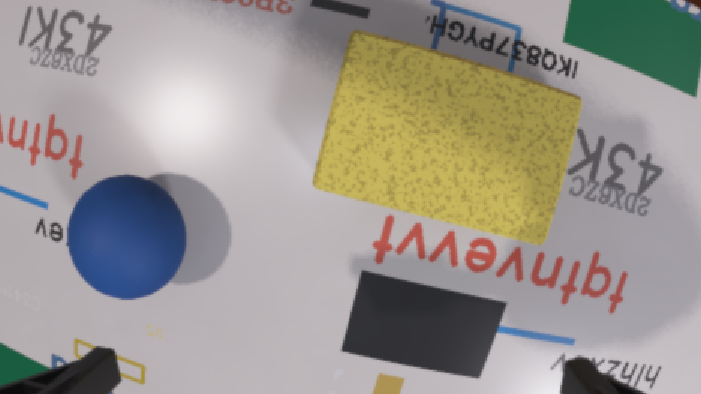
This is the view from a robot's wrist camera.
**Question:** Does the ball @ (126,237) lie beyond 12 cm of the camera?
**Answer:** Yes.

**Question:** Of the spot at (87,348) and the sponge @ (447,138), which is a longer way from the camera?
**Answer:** I'd go with the spot at (87,348).

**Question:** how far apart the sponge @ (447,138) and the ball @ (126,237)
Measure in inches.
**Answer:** Roughly 5.3 in in a straight line.

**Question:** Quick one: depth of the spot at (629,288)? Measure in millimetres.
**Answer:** Roughly 219 mm from the viewpoint.

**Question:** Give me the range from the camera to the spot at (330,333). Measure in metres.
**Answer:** Depth: 0.227 m.

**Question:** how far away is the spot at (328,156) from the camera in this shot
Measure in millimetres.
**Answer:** The camera is 185 mm from the spot at (328,156).

